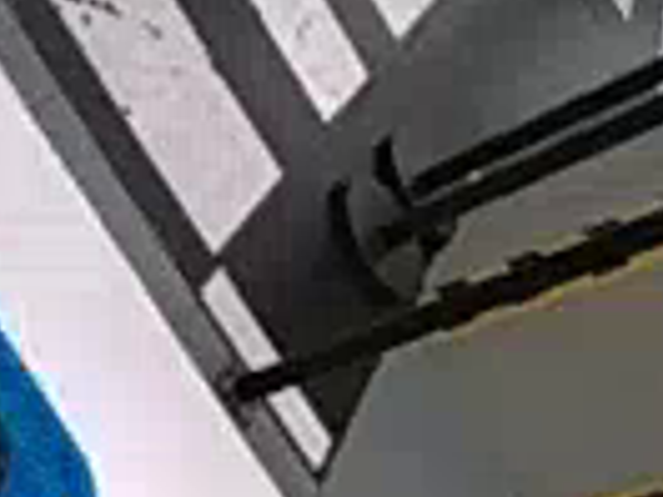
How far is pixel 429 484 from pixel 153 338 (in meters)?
1.924

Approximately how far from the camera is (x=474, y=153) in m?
2.589

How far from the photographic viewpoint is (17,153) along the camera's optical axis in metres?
0.505

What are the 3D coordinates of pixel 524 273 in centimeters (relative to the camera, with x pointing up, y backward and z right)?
(-3.7, -165.3, 27.9)

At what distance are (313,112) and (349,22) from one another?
500 millimetres

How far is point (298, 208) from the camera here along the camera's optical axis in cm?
238.6

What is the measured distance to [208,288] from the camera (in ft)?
6.455

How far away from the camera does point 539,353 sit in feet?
8.375

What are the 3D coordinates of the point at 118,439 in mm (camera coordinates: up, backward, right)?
(-88, -492, -99)

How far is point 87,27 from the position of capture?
1949mm

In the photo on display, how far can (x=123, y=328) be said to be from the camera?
52.4 cm

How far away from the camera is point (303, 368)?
182.4 centimetres

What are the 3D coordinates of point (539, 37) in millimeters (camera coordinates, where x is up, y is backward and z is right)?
(901, -4768, 868)

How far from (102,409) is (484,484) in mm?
2209

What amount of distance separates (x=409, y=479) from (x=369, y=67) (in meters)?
1.204

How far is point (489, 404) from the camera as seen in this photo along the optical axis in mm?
2643
